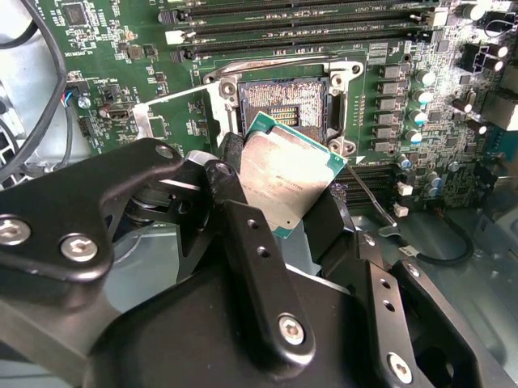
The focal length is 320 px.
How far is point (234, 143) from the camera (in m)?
0.14
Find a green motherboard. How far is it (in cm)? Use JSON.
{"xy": [106, 48], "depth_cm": 19.8}
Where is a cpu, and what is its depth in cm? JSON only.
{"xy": [285, 173], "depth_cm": 14.0}
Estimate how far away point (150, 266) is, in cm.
24.0
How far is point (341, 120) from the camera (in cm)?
22.1
